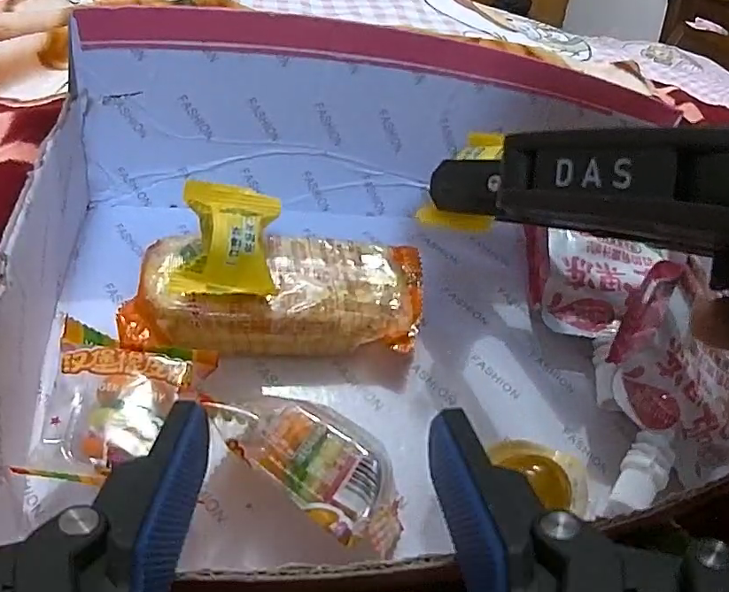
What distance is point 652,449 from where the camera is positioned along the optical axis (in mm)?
164

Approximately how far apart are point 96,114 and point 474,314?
17.2cm

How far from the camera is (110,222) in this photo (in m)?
0.210

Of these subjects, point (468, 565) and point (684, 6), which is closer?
point (468, 565)

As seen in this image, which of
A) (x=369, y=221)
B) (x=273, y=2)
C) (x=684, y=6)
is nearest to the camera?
(x=369, y=221)

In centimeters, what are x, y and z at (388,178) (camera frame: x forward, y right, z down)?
(24.2, 1.1, -5.3)

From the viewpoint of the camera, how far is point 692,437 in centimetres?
16.7

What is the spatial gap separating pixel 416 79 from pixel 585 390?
0.141 metres

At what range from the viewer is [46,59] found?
37.8cm

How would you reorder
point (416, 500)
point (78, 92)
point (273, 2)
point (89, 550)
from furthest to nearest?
point (273, 2) > point (78, 92) > point (416, 500) > point (89, 550)

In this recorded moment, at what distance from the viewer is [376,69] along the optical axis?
0.202 metres

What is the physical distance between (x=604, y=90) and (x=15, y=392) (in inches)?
10.25

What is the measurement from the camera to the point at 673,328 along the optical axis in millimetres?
167

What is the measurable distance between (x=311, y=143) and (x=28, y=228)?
0.403 feet

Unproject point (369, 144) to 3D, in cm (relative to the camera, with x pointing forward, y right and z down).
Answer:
(22.7, 0.3, -6.5)

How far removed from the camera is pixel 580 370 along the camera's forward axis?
0.683ft

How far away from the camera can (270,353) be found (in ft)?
0.575

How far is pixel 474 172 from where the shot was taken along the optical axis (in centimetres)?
17.9

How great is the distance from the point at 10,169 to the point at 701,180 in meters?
0.261

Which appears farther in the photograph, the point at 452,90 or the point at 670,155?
the point at 452,90

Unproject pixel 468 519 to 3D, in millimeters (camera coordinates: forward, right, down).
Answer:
(91, 19, 40)

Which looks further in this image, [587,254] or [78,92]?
[587,254]

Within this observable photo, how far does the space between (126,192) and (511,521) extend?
201 mm
